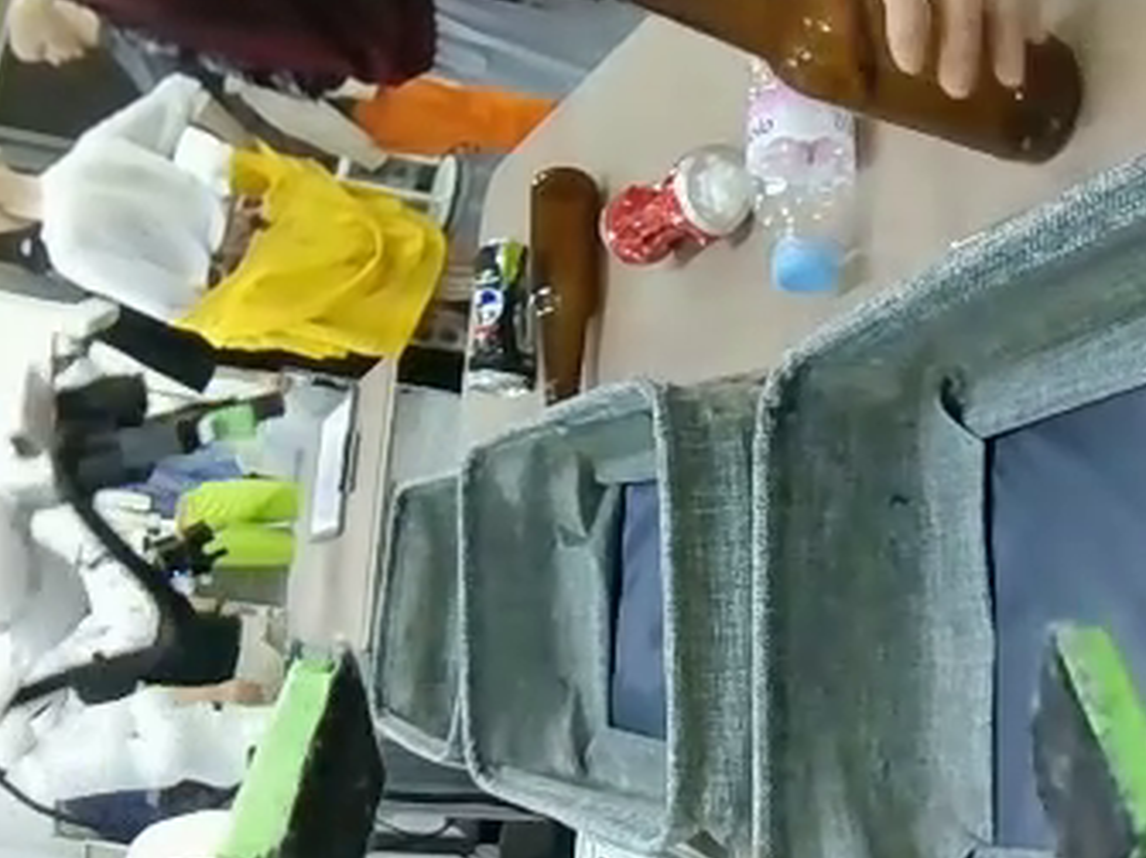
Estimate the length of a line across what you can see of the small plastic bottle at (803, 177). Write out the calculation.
Real size ≈ 5.1 cm
Edge pixels: (750, 177), (853, 177)
Apparent size = 853 - 750 = 103 px
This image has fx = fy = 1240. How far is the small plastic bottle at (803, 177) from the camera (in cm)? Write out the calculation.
Distance = focal length × real size / apparent size = 1240 × 5.1 / 103 = 61.4 cm
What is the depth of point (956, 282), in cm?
39.3
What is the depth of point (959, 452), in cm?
48.0
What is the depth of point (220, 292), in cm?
250.8
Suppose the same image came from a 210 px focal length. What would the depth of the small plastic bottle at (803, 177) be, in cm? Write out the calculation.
Distance = focal length × real size / apparent size = 210 × 5.1 / 103 = 10.4 cm
